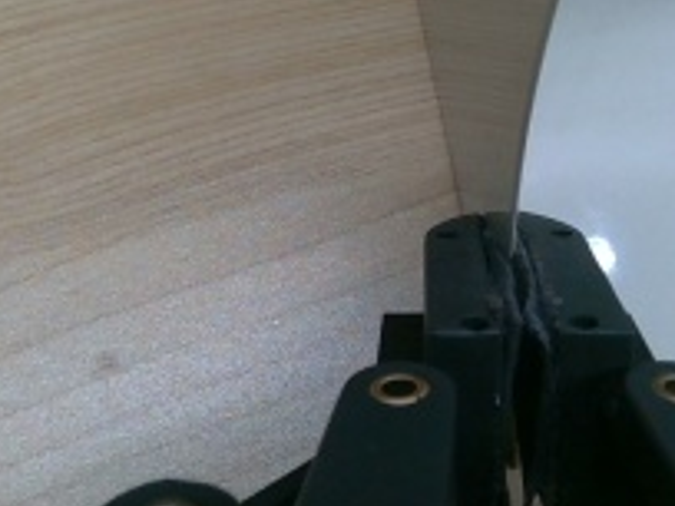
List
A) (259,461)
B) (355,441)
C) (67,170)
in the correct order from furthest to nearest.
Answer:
(67,170), (259,461), (355,441)

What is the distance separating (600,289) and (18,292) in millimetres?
85

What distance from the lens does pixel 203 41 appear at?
14.2 centimetres

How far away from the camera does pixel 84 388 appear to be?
10.7 centimetres

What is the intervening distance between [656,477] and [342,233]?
71 millimetres

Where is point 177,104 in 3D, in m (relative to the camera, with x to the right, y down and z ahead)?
(-0.028, -0.027, 0.134)

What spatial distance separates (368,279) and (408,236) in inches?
0.42

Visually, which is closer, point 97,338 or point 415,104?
point 97,338

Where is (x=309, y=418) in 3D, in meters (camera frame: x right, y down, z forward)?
(-0.004, 0.024, 0.105)

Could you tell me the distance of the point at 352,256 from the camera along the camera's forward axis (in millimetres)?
118

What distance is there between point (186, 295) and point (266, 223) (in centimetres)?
1.8

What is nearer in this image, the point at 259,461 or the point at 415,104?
the point at 259,461

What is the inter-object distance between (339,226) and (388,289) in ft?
0.047

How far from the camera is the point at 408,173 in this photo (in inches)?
5.00

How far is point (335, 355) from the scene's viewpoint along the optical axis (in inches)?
4.32

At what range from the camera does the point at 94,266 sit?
0.117 meters

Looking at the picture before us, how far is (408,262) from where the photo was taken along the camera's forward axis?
0.118m

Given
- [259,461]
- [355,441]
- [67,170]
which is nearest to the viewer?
[355,441]

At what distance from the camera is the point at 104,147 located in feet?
0.423

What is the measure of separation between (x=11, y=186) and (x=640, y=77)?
0.118 meters

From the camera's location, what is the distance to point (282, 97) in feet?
0.443

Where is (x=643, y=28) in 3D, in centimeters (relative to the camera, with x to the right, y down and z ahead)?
(6.6, -4.9, 14.7)

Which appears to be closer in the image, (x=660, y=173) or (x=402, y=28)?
(x=660, y=173)
